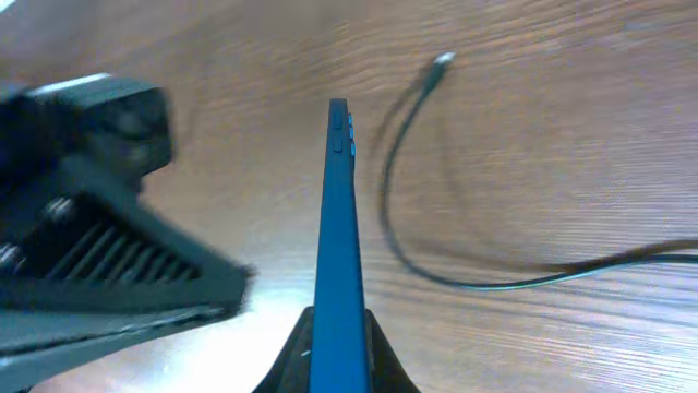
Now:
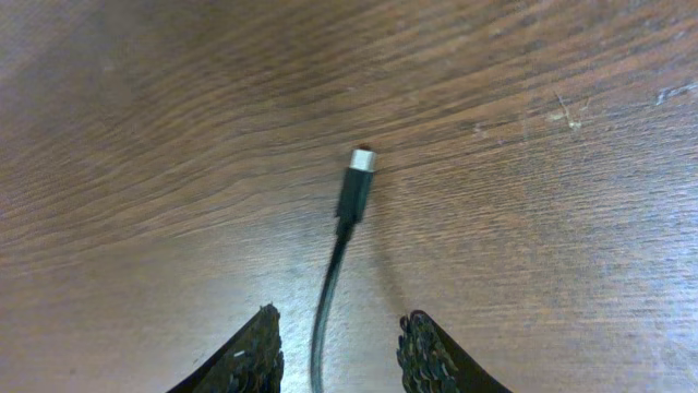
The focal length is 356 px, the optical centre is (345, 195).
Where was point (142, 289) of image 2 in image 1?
[272, 141]
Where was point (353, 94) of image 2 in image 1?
[449, 25]
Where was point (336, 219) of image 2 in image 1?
[421, 89]
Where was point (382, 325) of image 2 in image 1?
[428, 164]
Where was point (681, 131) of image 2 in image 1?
[600, 54]
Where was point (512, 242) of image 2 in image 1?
[513, 110]
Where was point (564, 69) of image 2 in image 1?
[553, 21]
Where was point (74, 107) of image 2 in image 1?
[279, 19]
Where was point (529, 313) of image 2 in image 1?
[515, 154]
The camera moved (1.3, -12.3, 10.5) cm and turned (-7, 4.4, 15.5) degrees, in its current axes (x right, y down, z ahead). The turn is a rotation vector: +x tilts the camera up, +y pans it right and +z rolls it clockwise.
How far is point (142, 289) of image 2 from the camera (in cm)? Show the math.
In image 1: (272, 141)
Lens distortion: small
Without the rotation = (272, 141) rotated by (7, -4.4, -15.5) degrees = (223, 121)
Disparity in y = 121 − 289 = -168 px
Pixels from centre = 121 − 195 = -74 px
Depth = (focal length × move down − pixels from centre × move ahead) / disparity = (356 × (-12.3) − (-74) × 10.5) / (-168) = (-4378.8 − (-777)) / (-168) = -3601.8 / (-168) = 21.4 cm
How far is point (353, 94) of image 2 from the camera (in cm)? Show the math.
In image 1: (449, 25)
Lens distortion: small
Without the rotation = (449, 25) rotated by (7, -4.4, -15.5) degrees = (369, -48)
Disparity in y = -48 − 94 = -142 px
Pixels from centre = -48 − 195 = -243 px
Depth = (focal length × move down − pixels from centre × move ahead) / disparity = (356 × (-12.3) − (-243) × 10.5) / (-142) = (-4378.8 − (-2551.5)) / (-142) = -1827.3 / (-142) = 12.9 cm
